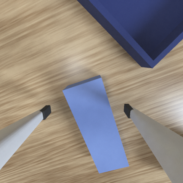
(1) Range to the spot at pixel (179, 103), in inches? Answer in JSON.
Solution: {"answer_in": 6.4}
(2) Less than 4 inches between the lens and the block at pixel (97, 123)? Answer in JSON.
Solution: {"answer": false}
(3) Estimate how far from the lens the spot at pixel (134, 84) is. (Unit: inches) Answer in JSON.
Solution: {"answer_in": 6.1}
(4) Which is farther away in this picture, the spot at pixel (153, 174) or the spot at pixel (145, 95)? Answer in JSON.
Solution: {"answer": "spot at pixel (153, 174)"}
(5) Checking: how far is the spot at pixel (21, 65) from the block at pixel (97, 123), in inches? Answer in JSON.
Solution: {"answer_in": 5.5}
